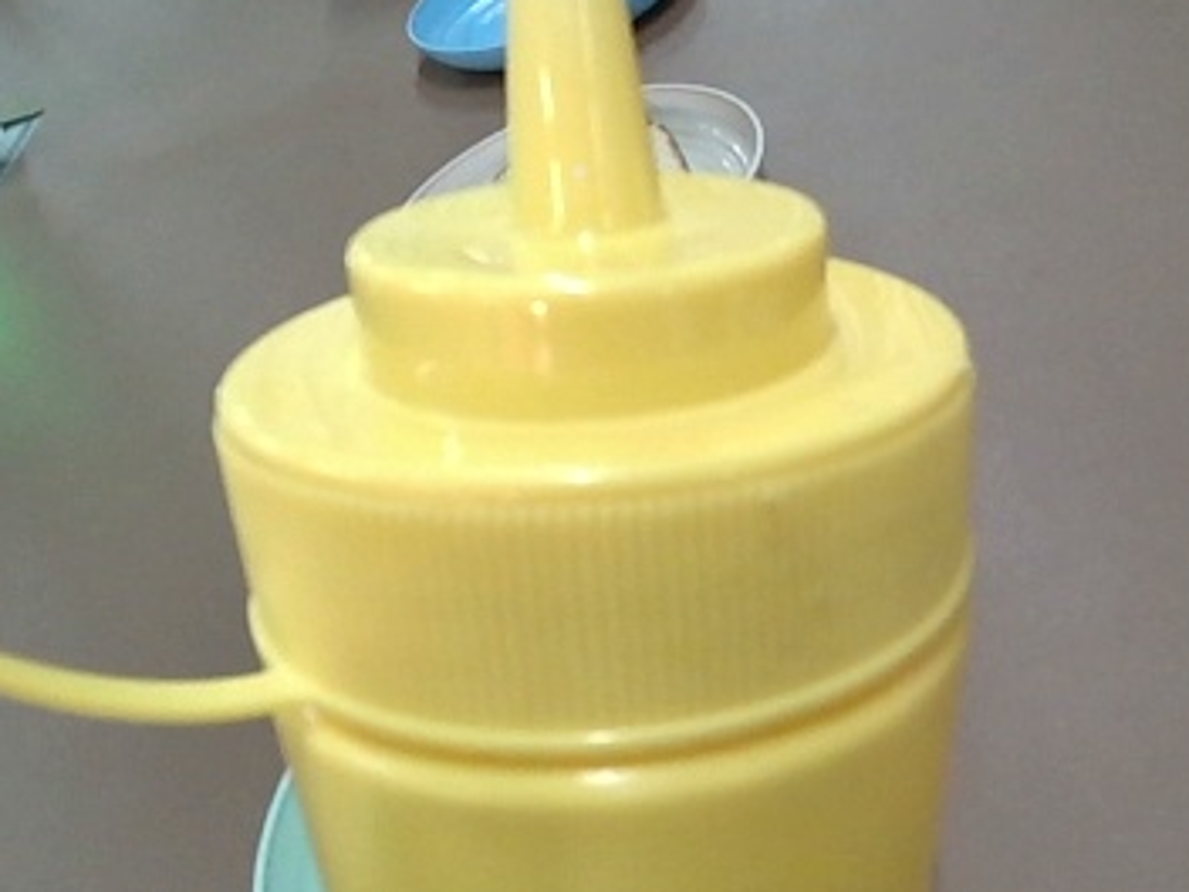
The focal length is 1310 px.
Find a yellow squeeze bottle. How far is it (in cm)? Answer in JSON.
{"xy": [602, 491], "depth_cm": 8.0}
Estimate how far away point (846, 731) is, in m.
0.091
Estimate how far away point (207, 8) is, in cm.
112.1
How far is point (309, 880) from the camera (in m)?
0.390
